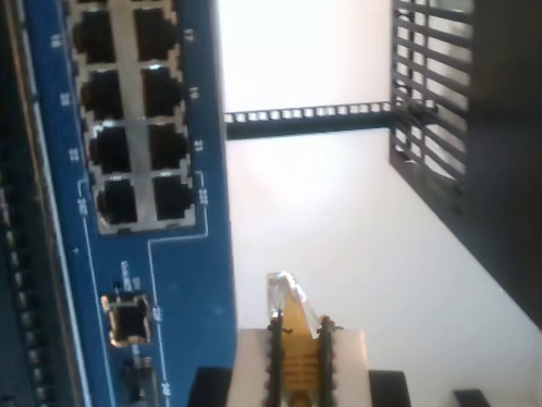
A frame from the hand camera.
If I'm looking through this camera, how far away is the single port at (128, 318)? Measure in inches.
7.7 in
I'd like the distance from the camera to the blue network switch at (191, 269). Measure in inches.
7.6 in
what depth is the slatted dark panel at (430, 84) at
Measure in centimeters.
49.1 cm
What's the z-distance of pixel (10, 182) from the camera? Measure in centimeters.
16.5 cm
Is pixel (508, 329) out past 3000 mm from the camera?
Yes
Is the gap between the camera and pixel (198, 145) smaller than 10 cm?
No
